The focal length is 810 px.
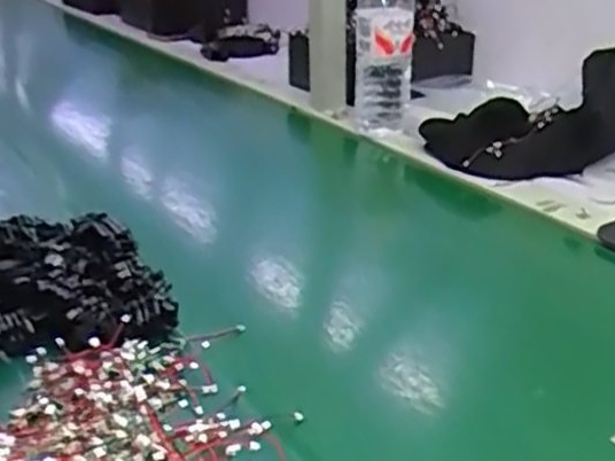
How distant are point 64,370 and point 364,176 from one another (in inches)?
26.05

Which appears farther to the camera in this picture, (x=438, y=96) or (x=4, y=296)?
(x=438, y=96)

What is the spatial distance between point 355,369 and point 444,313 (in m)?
0.18

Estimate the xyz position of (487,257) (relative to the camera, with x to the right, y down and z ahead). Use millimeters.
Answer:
(273, 41, 1230)

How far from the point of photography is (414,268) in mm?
1258

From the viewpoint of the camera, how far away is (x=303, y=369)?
134.0cm

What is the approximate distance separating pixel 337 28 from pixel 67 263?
0.69 m

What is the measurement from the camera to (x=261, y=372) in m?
1.36

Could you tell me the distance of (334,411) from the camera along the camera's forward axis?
1.39m

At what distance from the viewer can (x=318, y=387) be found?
1347 millimetres

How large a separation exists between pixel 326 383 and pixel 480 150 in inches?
21.65

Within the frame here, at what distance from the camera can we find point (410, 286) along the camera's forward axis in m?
1.28

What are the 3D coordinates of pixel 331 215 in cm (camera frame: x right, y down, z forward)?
(3.6, -2.4, 122.7)

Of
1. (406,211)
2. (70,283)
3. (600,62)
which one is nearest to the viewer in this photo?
(70,283)

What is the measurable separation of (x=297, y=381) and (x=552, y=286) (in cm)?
44.1

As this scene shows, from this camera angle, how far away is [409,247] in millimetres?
1233

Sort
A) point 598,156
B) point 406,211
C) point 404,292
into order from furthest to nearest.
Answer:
1. point 404,292
2. point 406,211
3. point 598,156

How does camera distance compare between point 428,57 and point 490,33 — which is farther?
point 490,33

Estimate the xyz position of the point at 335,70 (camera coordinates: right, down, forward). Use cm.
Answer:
(4.2, -23.8, 120.0)

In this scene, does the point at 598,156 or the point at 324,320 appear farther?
the point at 324,320

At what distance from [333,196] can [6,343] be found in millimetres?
701

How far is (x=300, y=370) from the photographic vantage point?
4.391ft

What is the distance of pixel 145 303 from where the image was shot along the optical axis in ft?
1.90
